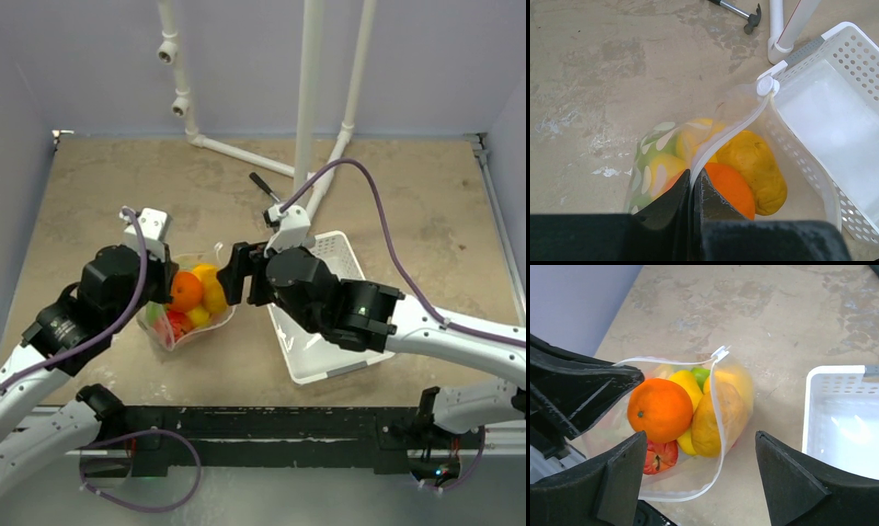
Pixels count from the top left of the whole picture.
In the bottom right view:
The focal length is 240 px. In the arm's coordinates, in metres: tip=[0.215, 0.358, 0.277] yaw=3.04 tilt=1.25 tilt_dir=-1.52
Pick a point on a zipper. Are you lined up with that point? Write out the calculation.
Zipper: at (716, 412)
Spot straight below the gripper: (770, 475)
Offset right in the picture: about -0.020 m
Offset up in the picture: about 0.049 m
Picture right, in the arm's axes = (cos(yaw), sin(yaw)) = (cos(3.04), sin(3.04)) = (-0.995, 0.101)
Picture up, in the arm's axes = (-sin(yaw), cos(yaw)) = (-0.101, -0.995)
Move = offset right * picture right + offset up * picture up = -0.020 * (-0.995, 0.101) + 0.049 * (-0.101, -0.995) = (0.015, -0.051) m
Goal = tip + move = (0.215, 0.358) + (0.015, -0.051) = (0.230, 0.307) m
Distance to move = sqrt(0.015^2 + (-0.051)^2) = 0.053 m
Lined up (within 0.02 m)? 0.053 >= 0.02, so no
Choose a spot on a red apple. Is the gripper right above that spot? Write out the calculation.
Red apple: at (662, 458)
Spot straight below the gripper: (770, 475)
Offset right in the picture: about -0.114 m
Offset up in the picture: about 0.015 m
Picture right, in the arm's axes = (cos(yaw), sin(yaw)) = (cos(3.04), sin(3.04)) = (-0.995, 0.101)
Picture up, in the arm's axes = (-sin(yaw), cos(yaw)) = (-0.101, -0.995)
Move = offset right * picture right + offset up * picture up = -0.114 * (-0.995, 0.101) + 0.015 * (-0.101, -0.995) = (0.112, -0.026) m
Goal = tip + move = (0.215, 0.358) + (0.112, -0.026) = (0.327, 0.332) m
Distance to move = sqrt(0.112^2 + (-0.026)^2) = 0.115 m
Lined up (within 0.02 m)? 0.115 >= 0.02, so no
